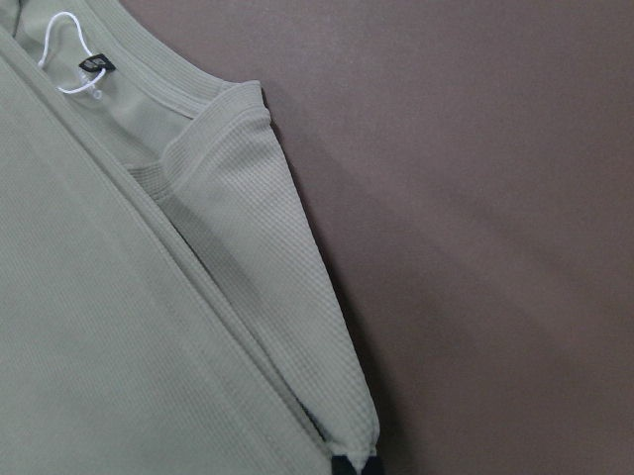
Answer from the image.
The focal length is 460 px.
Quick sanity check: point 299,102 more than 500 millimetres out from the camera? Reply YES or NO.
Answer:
NO
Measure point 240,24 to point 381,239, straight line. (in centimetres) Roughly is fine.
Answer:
Going straight from point 240,24 to point 381,239 covers 13 centimetres.
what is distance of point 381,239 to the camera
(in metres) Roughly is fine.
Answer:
Point 381,239 sits 0.20 metres from the camera.
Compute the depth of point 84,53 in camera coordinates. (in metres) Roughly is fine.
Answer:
The range from the camera to point 84,53 is 0.26 metres.
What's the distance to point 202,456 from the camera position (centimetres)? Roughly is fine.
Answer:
Point 202,456 lies at roughly 19 centimetres from the camera.
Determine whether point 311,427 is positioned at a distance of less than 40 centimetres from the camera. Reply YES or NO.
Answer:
YES
